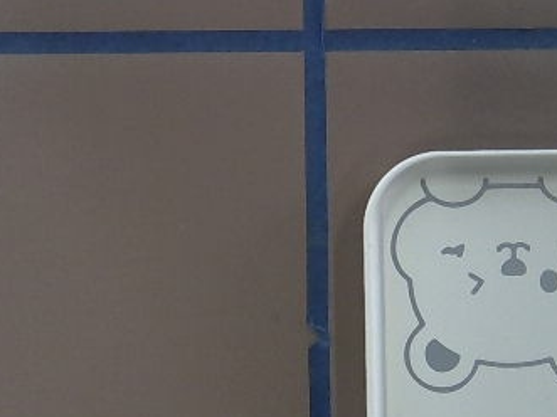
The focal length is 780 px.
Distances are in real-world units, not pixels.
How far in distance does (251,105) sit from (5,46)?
11.4cm

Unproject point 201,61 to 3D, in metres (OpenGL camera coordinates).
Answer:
(-0.035, 0.067, -0.360)

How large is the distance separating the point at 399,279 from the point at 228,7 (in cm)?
14.7

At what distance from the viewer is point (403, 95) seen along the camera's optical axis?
0.368 metres

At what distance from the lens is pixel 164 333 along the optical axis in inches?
13.93

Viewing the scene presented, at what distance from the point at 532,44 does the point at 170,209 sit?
0.184 m

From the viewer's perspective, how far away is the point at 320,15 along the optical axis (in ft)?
1.199

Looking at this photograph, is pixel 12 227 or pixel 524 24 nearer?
pixel 12 227

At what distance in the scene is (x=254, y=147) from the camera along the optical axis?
361 mm

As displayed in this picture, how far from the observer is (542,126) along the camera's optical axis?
374mm

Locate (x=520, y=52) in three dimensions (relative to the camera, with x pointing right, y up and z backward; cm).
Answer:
(11.1, 7.1, -37.4)

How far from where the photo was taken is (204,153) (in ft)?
1.176

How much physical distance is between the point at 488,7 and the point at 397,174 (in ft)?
0.293

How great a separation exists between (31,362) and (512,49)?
264 millimetres

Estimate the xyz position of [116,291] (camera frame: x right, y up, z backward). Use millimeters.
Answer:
(-74, -38, -352)

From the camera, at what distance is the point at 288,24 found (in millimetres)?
364

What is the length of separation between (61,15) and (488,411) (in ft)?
0.874

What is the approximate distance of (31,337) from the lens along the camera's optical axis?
0.348 metres

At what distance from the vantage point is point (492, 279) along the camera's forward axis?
0.367 metres
